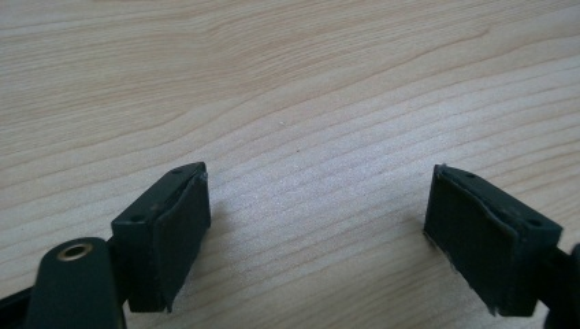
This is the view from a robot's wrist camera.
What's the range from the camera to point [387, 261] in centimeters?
about 10.6 centimetres
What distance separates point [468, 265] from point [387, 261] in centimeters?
about 3.5 centimetres
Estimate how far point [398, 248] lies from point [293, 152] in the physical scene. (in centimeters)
about 5.4 centimetres
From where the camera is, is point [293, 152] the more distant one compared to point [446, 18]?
no
